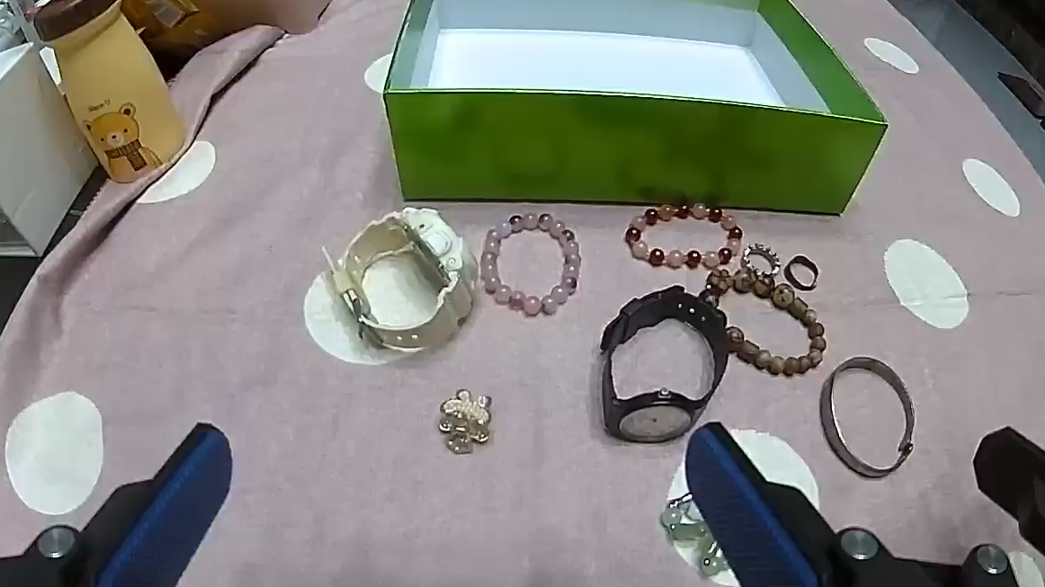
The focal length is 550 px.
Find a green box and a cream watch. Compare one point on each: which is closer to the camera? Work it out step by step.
Green box: at (543, 74), depth ≈ 37.7 cm
Cream watch: at (418, 232), depth ≈ 23.9 cm
Depths: 23.9 < 37.7
Closer: cream watch
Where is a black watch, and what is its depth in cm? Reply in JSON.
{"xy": [663, 414], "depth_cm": 19.9}
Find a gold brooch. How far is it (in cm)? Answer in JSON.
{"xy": [463, 422], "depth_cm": 21.4}
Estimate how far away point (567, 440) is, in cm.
21.8
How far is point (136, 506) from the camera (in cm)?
7.4
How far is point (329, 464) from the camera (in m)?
0.216
